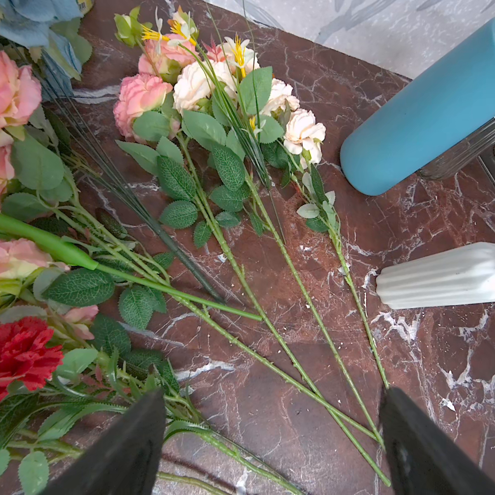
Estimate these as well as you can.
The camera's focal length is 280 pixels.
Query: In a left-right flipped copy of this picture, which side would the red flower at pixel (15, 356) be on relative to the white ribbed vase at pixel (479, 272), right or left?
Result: right
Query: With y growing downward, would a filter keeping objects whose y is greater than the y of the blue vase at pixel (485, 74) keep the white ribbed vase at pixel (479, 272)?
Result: yes
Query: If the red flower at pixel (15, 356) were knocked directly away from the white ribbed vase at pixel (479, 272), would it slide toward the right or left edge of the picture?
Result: left
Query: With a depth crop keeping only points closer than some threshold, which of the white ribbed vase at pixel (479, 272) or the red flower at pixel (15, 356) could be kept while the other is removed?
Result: the red flower
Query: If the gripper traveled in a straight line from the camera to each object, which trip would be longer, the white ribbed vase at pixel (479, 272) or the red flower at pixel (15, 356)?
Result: the white ribbed vase
